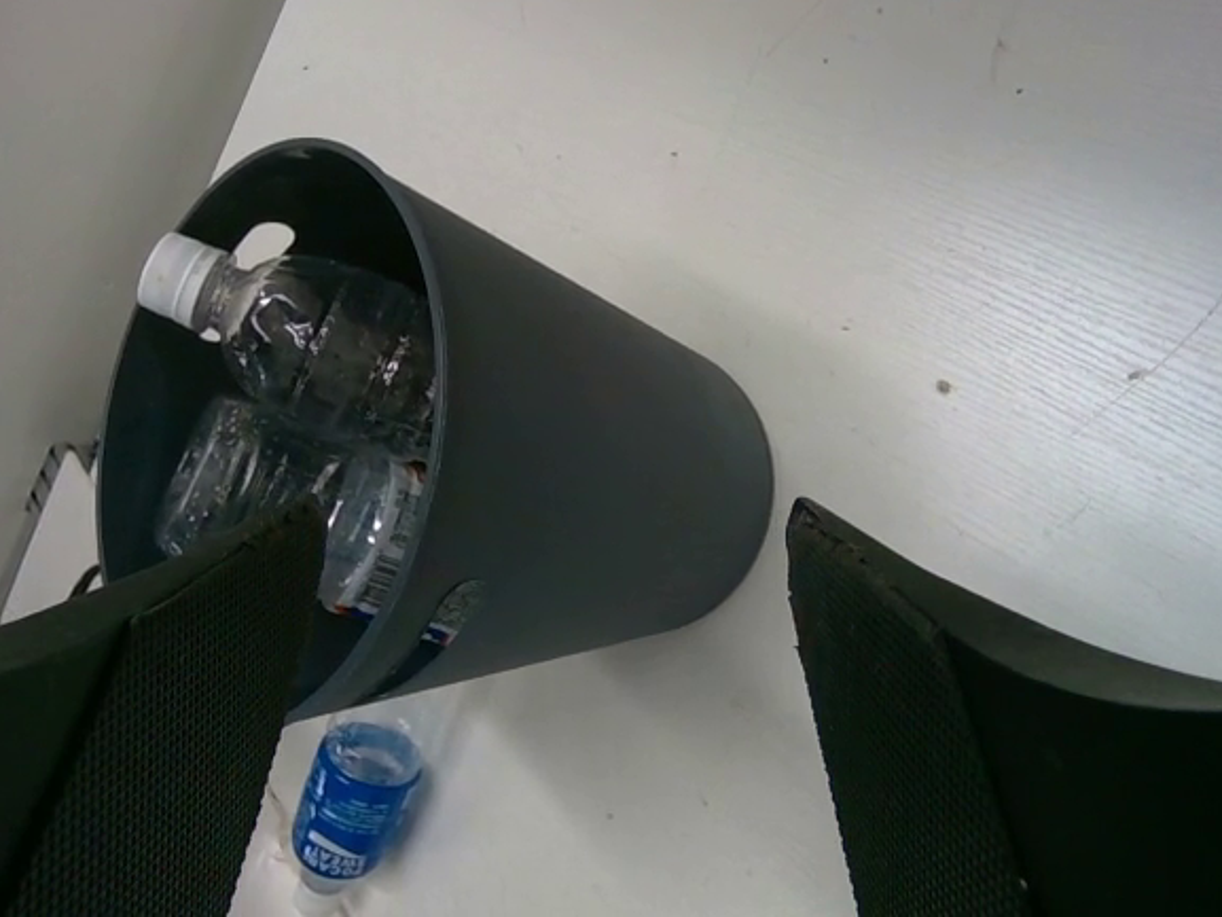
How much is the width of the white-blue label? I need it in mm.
approx. 61 mm
